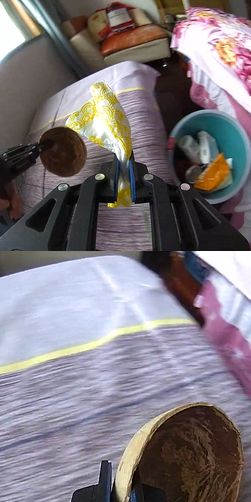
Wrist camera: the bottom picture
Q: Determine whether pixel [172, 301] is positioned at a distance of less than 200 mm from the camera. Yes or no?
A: no
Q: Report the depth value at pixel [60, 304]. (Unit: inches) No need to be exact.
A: 13
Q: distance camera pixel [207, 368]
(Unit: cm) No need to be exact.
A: 27
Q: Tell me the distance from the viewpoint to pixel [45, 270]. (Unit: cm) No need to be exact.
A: 37
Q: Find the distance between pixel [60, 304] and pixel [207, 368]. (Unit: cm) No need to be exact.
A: 20
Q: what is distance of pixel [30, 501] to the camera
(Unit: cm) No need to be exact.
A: 17
